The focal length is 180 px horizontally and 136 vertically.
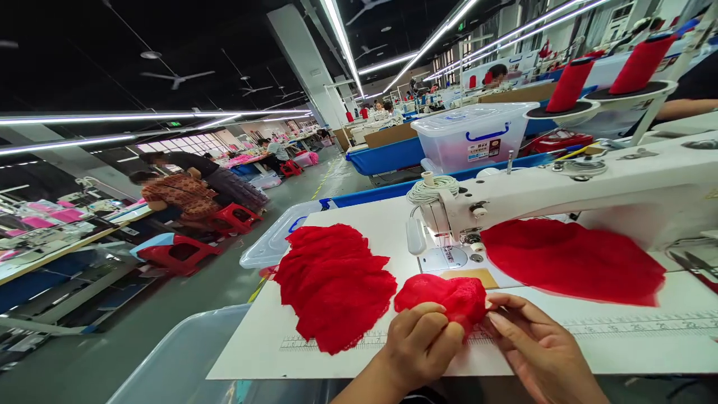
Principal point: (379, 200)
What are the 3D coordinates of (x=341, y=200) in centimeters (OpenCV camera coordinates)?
(-18.9, 0.3, 89.3)

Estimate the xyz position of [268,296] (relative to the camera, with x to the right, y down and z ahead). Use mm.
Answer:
(-249, 289, 403)

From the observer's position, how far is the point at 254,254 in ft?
2.612

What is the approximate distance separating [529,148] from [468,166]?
4.972 feet

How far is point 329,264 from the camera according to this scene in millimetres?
354

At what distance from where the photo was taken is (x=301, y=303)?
33.6 centimetres

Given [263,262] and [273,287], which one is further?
[263,262]

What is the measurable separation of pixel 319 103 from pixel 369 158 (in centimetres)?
556.0

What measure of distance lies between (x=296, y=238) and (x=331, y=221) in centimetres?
27.7

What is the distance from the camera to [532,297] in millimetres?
269

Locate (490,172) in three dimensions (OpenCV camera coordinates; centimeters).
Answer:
(20.2, -6.7, 32.4)

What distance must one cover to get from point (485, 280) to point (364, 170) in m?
1.599

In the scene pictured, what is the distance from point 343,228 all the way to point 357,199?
1.445 feet

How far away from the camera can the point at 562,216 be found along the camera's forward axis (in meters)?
0.412

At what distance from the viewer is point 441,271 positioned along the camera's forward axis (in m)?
0.362

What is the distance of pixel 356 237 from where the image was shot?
0.446 m

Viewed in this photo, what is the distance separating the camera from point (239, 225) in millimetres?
2529

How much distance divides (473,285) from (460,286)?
1.7cm

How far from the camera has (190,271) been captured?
6.890ft
